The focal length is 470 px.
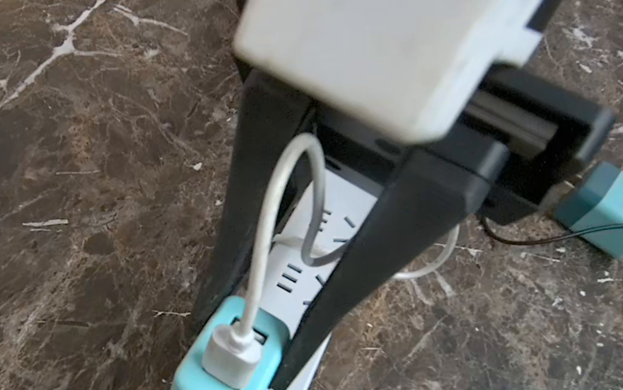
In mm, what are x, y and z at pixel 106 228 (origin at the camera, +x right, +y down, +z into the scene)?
(-120, 18, 262)

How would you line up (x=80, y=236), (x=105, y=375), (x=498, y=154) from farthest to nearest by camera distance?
(x=80, y=236), (x=105, y=375), (x=498, y=154)

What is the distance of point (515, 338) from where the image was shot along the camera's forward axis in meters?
0.296

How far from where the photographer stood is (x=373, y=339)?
268 millimetres

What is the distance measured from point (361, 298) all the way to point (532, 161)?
5.4 centimetres

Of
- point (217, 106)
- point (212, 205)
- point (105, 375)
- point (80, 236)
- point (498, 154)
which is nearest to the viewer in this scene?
point (498, 154)

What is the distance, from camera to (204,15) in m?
0.420

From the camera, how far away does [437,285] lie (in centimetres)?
30.5

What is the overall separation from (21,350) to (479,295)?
0.258 m

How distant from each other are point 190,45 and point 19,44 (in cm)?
13.4

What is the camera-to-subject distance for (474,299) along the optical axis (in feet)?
1.002

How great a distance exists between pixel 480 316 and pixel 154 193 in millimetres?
201

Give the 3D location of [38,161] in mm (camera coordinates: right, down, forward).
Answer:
(-174, -23, 278)

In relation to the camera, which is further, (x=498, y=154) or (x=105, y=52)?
(x=105, y=52)

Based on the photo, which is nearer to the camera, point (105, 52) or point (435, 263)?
point (435, 263)

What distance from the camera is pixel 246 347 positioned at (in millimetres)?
125

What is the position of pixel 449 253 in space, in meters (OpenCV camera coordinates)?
(0.079, 0.036, 0.322)

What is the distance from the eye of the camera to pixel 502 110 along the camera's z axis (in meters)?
0.143

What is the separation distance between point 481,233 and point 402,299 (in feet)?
0.260

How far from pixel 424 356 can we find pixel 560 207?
0.147 meters

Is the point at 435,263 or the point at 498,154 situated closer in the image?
the point at 498,154

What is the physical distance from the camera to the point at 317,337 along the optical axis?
14.5 centimetres

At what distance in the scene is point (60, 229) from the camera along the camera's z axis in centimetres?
25.1
